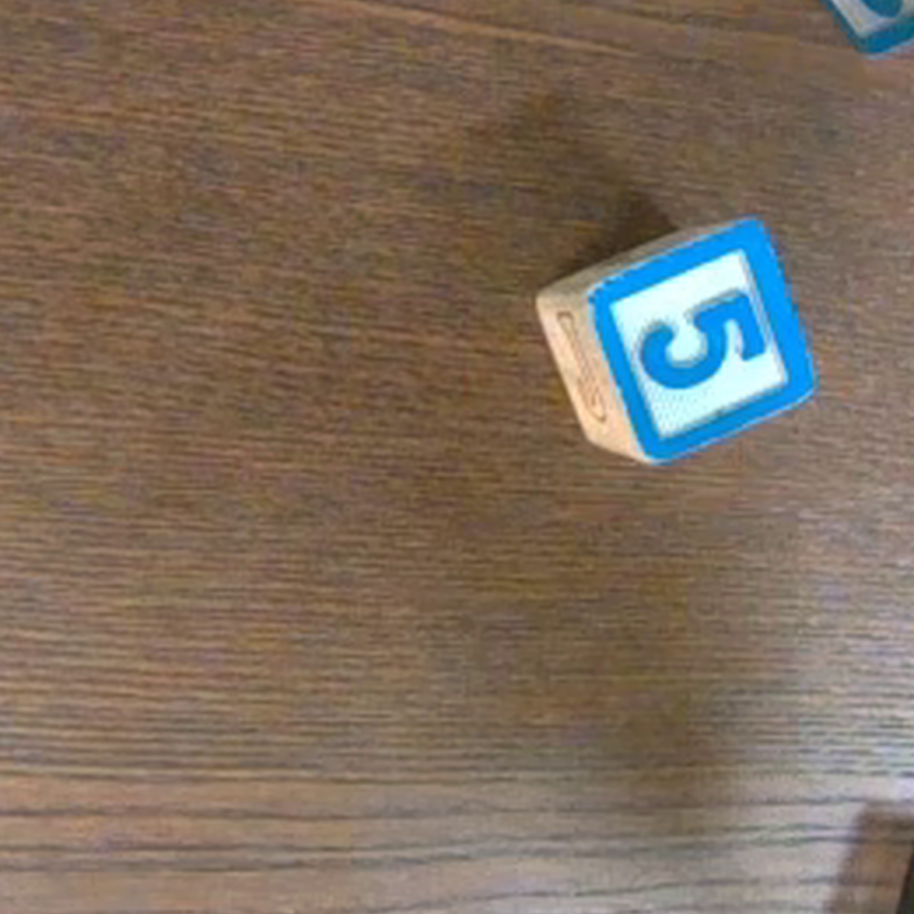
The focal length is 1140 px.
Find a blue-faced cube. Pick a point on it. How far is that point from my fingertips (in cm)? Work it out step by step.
Where the fingertips would meet: pixel (341, 885), depth ≈ 9.5 cm
Blue-faced cube: pixel (674, 327), depth ≈ 17.5 cm
Ahead = object depth - fingertip depth = 17.5 - 9.5 = 8.0 cm
Right of the fingertips ≈ 5.0 cm
Down from the fingertips ≈ -5.8 cm
Distance = sqrt(ahead^2 + right^2 + down^2) = sqrt(8.0^2 + 5.0^2 + (-5.8)^2) = 11.1 cm
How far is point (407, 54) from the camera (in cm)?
19.6
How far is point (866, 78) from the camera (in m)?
0.203
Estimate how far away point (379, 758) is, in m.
0.212
